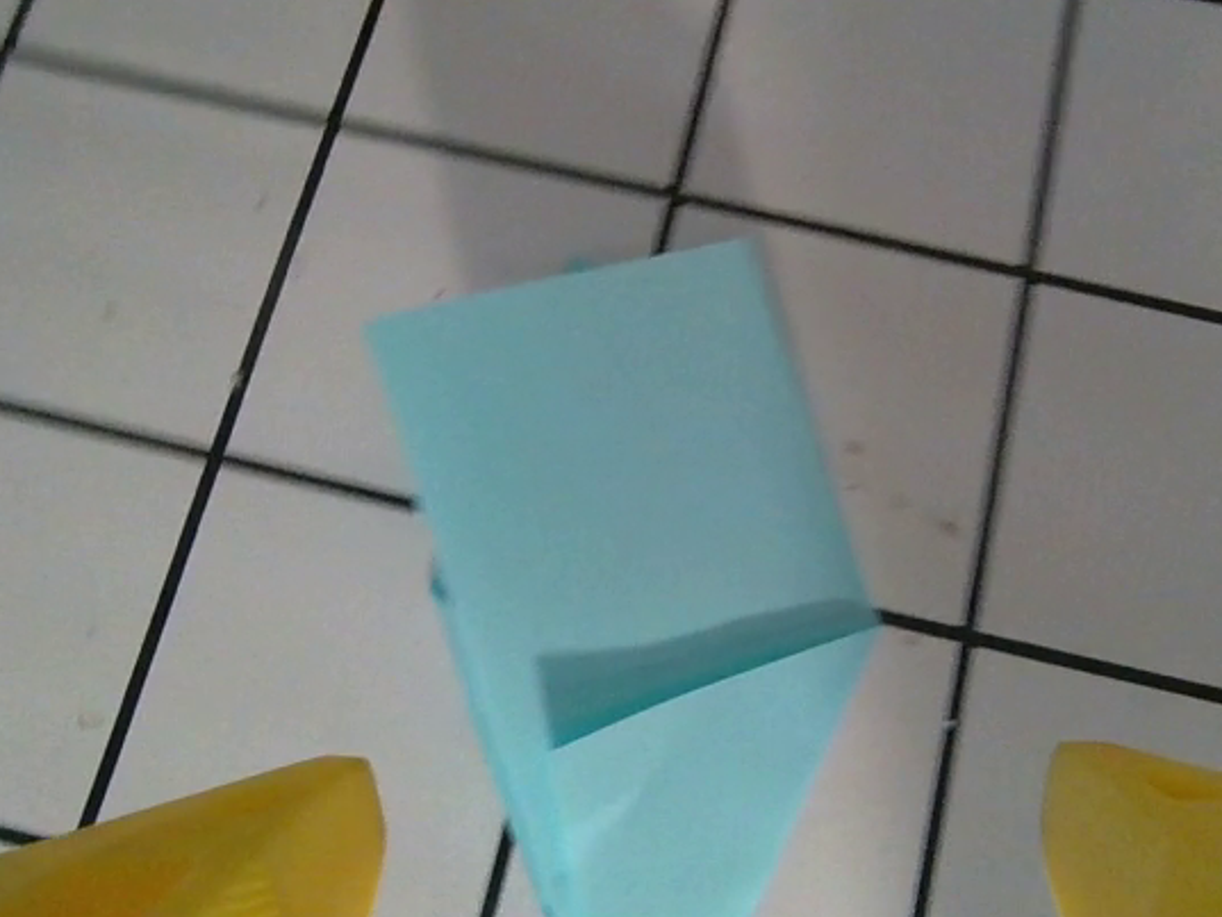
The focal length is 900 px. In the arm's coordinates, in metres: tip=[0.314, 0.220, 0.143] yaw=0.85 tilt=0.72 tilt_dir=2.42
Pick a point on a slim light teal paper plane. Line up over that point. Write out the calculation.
Slim light teal paper plane: at (658, 615)
Going straight down, the gripper lands at: (706, 748)
Gap right in the picture ≈ -0.011 m
Gap up in the picture ≈ 0.030 m
Picture right, in the arm's axes = (cos(yaw), sin(yaw)) = (cos(0.85), sin(0.85)) = (0.660, 0.751)
Picture up, in the arm's axes = (-sin(yaw), cos(yaw)) = (-0.751, 0.660)
Move = gap right × picture right + gap up × picture up = -0.011 × (0.660, 0.751) + 0.030 × (-0.751, 0.660) = (-0.030, 0.012) m
New position = tip + move = (0.314, 0.220) + (-0.030, 0.012) = (0.284, 0.232) m
Length of the move = √((-0.030)² + 0.012²) = 0.032 m
Lined up already (within 0.02 m)? 0.032 ≥ 0.02, so no
